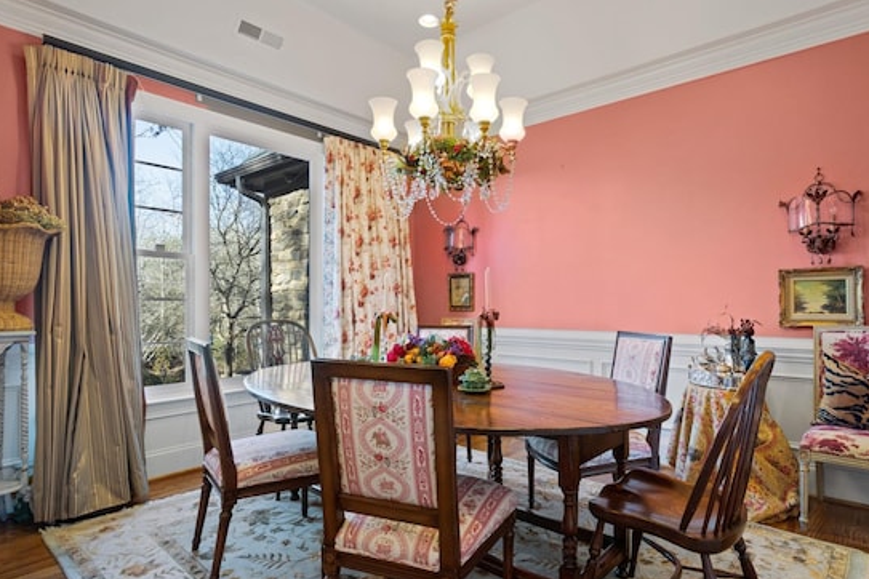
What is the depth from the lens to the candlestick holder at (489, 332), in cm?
222.1
